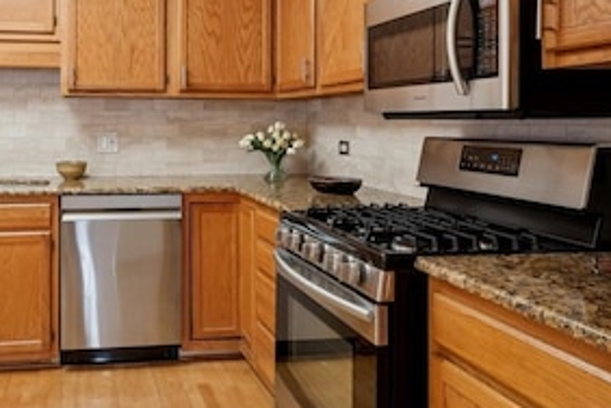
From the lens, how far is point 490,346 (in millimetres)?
1477

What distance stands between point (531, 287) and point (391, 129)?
5.62ft

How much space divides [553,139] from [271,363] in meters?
1.50

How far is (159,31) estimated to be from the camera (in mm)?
3345

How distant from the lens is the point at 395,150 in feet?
9.97

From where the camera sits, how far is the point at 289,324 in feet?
7.62

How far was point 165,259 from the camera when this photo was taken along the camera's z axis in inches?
127

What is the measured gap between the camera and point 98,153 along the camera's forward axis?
356 centimetres

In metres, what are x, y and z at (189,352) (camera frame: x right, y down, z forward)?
(-0.64, 0.78, 3.35)

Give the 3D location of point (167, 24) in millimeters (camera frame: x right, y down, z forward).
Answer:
(-788, -1029, 3374)

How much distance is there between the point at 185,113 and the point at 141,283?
1.13 metres

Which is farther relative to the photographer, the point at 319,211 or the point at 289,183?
the point at 289,183

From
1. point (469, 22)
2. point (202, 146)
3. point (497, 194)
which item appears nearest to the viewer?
point (469, 22)

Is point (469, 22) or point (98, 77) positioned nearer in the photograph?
point (469, 22)

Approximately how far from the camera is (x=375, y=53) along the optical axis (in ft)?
7.73

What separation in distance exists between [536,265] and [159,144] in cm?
255

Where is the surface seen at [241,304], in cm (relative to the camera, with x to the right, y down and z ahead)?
(-36, 52, 337)

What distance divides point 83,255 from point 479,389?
7.04 feet

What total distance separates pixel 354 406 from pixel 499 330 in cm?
55

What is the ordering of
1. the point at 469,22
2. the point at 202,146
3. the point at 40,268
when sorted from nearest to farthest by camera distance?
the point at 469,22, the point at 40,268, the point at 202,146

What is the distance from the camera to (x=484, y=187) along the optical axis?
224 centimetres

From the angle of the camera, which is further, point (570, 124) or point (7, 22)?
point (7, 22)

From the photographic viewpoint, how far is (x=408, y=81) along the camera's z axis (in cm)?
215
